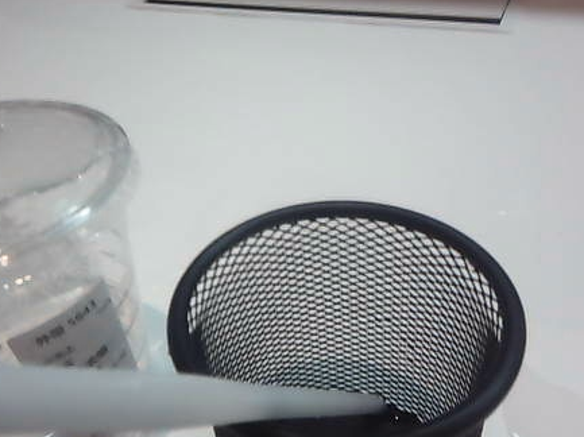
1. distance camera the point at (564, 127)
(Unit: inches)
Depth: 16.1 in.
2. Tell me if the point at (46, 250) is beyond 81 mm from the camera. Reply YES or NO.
YES
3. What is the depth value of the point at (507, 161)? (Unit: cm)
I'd say 38.3 cm.
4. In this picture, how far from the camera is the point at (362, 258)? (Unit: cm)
Depth: 20.3 cm.
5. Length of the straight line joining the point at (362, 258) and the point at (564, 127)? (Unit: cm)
That's roughly 26.5 cm.
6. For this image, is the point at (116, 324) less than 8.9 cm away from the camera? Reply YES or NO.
NO
